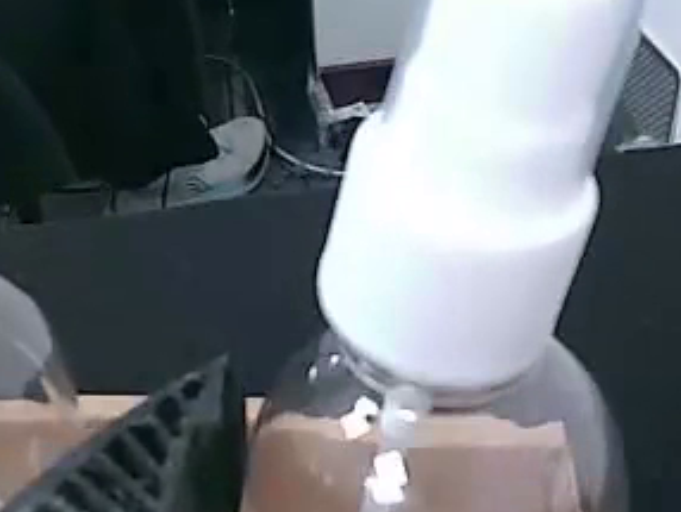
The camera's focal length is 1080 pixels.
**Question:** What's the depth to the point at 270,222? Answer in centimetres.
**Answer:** Approximately 29.0cm.

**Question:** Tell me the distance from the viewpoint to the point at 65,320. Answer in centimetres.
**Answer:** Approximately 26.7cm.

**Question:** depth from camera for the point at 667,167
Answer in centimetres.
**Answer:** Approximately 29.6cm.

